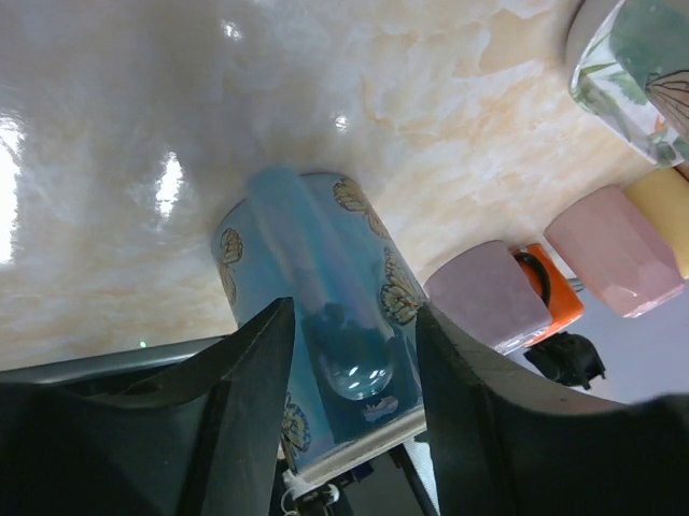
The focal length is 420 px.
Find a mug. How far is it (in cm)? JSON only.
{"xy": [305, 239], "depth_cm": 16.2}
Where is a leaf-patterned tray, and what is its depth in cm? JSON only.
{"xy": [601, 86], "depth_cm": 23.2}
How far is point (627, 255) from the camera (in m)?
0.376
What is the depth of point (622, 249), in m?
0.378
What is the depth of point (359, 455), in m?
0.148
